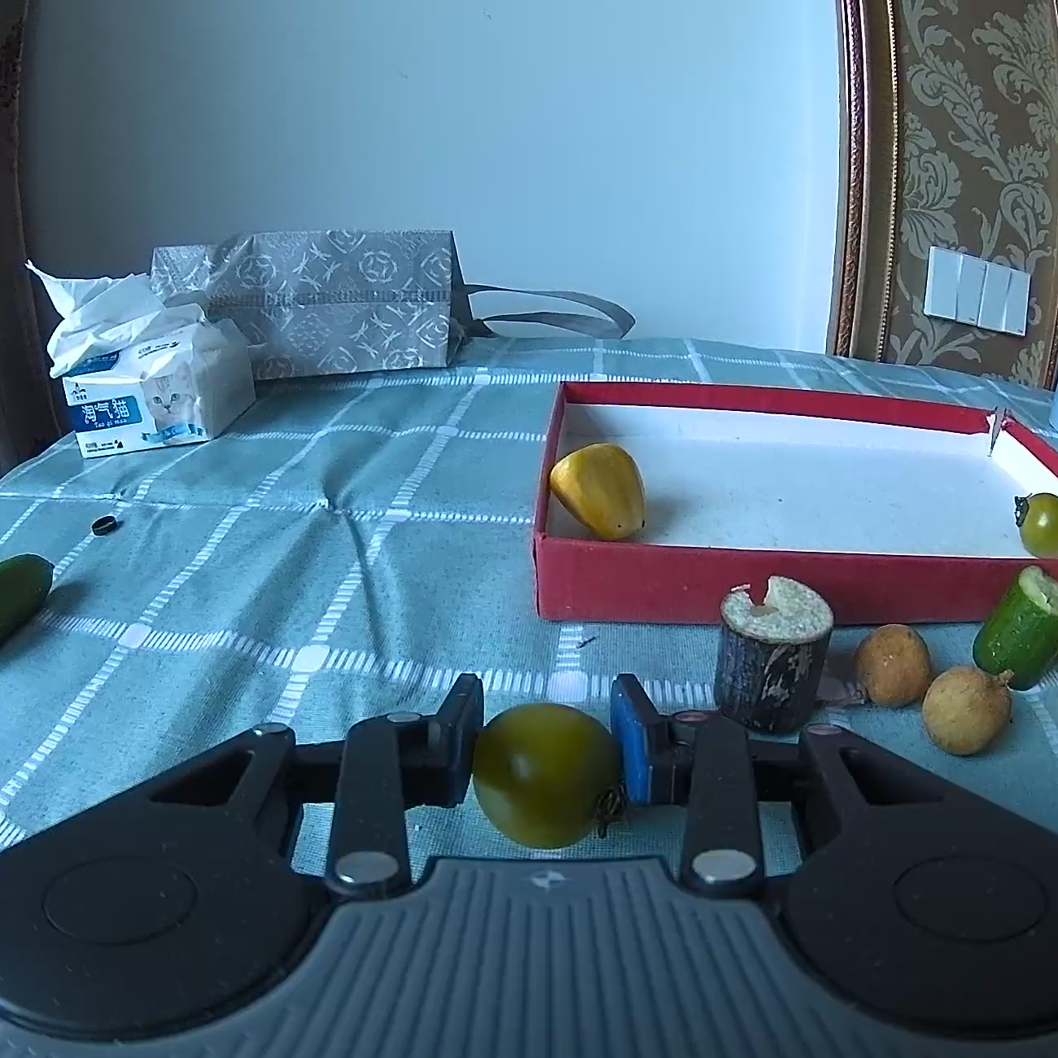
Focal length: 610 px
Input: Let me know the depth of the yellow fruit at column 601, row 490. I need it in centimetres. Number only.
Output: 24.0
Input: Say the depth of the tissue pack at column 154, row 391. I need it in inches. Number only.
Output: 13.8
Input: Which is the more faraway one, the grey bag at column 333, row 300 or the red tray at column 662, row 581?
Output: grey bag
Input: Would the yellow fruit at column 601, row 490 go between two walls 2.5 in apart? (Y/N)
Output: Y
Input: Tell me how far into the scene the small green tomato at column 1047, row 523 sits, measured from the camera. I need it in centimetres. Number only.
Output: 23.0
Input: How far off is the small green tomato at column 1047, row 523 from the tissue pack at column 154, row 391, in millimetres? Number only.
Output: 547
